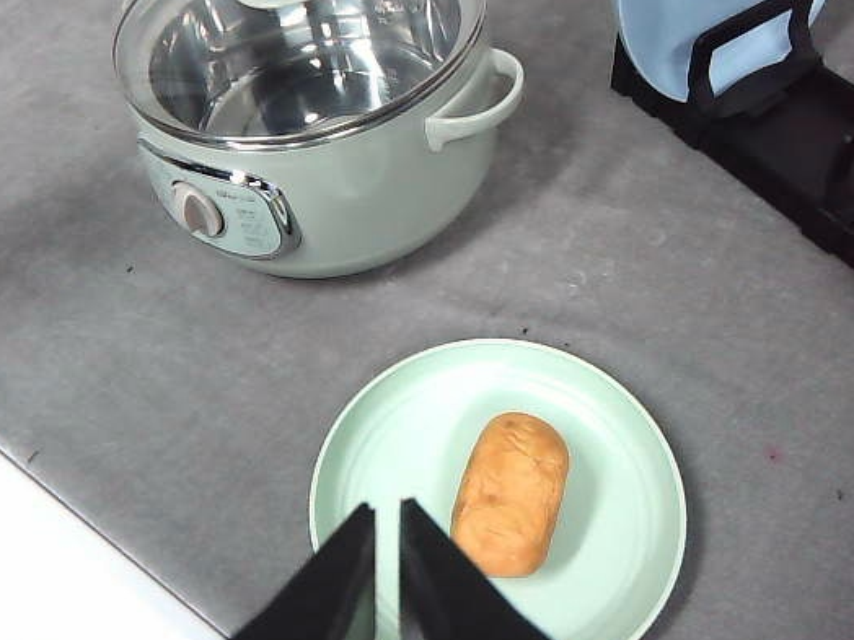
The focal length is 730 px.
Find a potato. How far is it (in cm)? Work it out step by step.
Location: (507, 505)
Edges: (461, 481), (558, 509)
Size in pixels = sqrt((558 - 461)**2 + (509 - 481)**2) = 101 px
Physical size ~ 5.0 cm
Depth = focal length * physical size / size in pixels = 730 * 5.0 / 101 = 36.1 cm
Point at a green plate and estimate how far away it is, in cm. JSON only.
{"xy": [401, 440], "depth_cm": 44.2}
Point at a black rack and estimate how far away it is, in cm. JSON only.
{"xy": [792, 131], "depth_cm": 53.0}
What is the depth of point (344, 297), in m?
0.52
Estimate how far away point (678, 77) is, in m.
0.53
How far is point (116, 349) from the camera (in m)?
0.52
